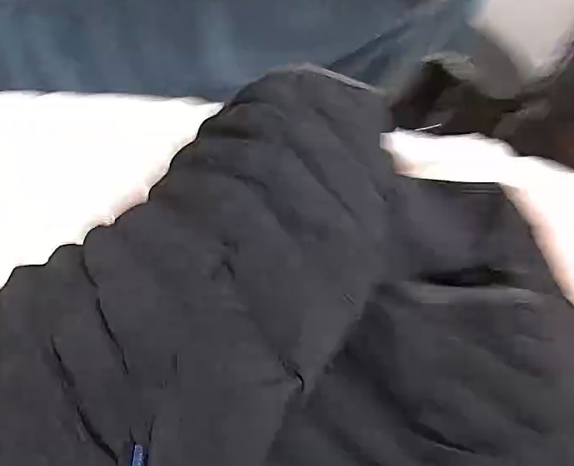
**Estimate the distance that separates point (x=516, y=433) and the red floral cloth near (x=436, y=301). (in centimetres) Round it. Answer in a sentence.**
This image doesn't seem to have a red floral cloth in it.

**I'd like the distance from the camera to point (x=496, y=146). (in centimetres) Round it. Tell me briefly.**
Looks like 44cm.

**Depth of the black quilted jacket near (x=461, y=428) from the viewer? (in centimetres) Round it. Tell me briefly.**
Somewhere near 21cm.

**For this image, determine the depth of point (x=393, y=283). (in centimetres) Round it. Tell me briefly.**
25cm.

